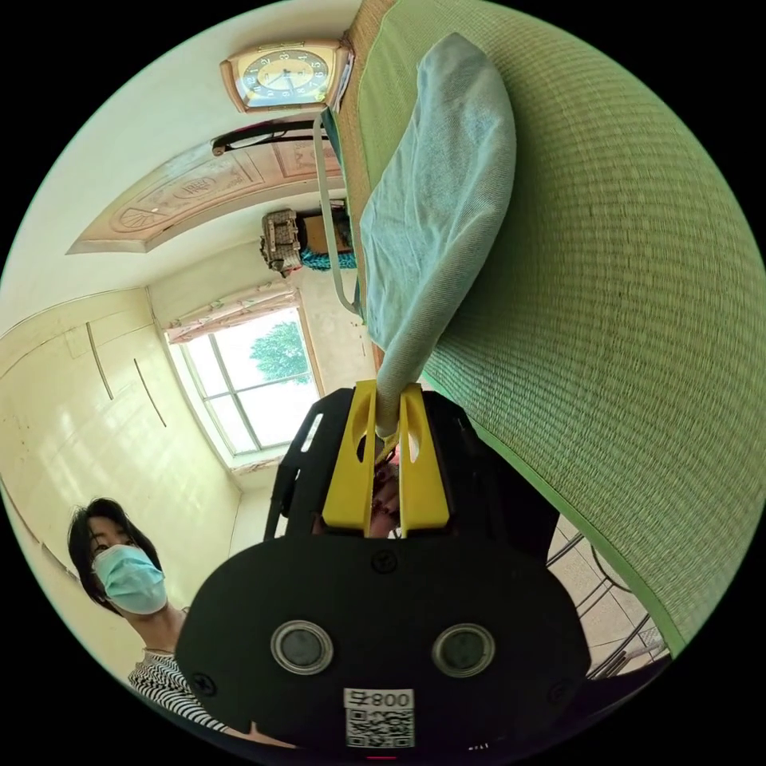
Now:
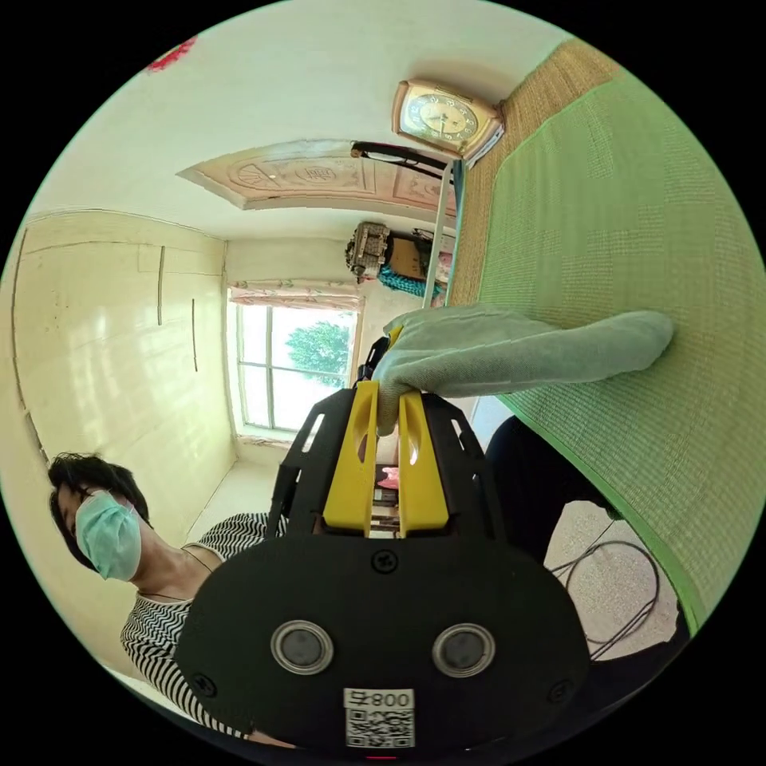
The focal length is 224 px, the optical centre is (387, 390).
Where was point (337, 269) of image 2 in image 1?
[261, 271]
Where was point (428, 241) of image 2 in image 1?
[340, 209]
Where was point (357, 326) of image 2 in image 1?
[302, 321]
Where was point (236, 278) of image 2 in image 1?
[168, 319]
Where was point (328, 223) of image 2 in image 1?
[233, 228]
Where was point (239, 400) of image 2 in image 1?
[219, 435]
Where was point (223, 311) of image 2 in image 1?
[168, 356]
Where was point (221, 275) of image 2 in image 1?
[153, 323]
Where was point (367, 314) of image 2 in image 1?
[307, 305]
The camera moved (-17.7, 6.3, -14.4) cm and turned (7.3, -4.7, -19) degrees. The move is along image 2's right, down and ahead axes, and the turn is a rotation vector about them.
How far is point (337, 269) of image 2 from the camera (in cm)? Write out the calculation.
In image 1: (261, 271)
Lens distortion: too large to triangulate
Estimated depth ≈ 273.8 cm
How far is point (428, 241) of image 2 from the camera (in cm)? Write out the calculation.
In image 1: (340, 209)
Lens distortion: too large to triangulate
Estimated depth ≈ 195.4 cm
